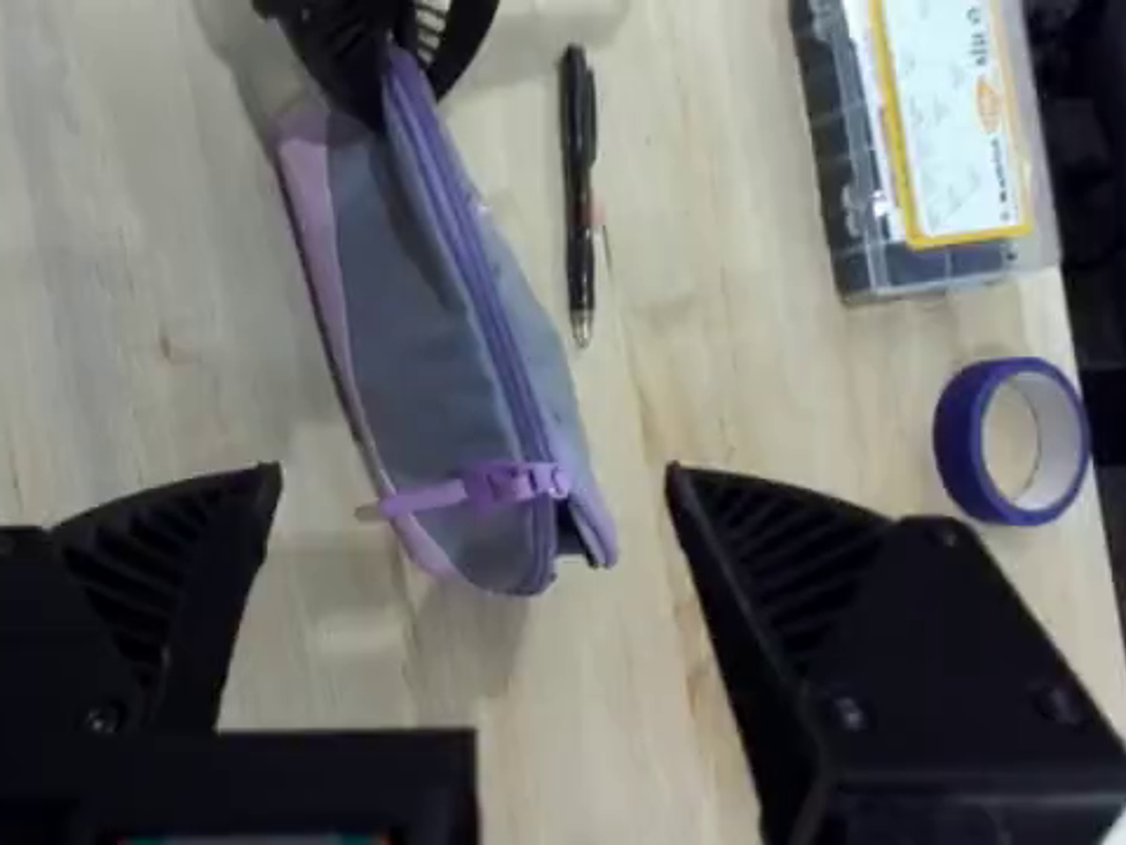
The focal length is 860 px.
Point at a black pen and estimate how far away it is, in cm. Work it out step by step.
Pixel: (578, 78)
Endpoints: (579, 48), (579, 343)
Size in pixels = 343 - 48 = 295 px
Actual size: about 14.1 cm
Distance = focal length * actual size / size in pixels = 860 * 14.1 / 295 = 41.1 cm
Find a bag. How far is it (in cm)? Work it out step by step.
Pixel: (442, 339)
Endpoints: (376, 135), (508, 593)
Size in pixels = sqrt((508 - 376)^2 + (593 - 135)^2) = 477 px
Actual size: about 18.0 cm
Distance = focal length * actual size / size in pixels = 860 * 18.0 / 477 = 32.5 cm
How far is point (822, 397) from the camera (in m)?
0.462
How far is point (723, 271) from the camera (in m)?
0.443
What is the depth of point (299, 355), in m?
0.367
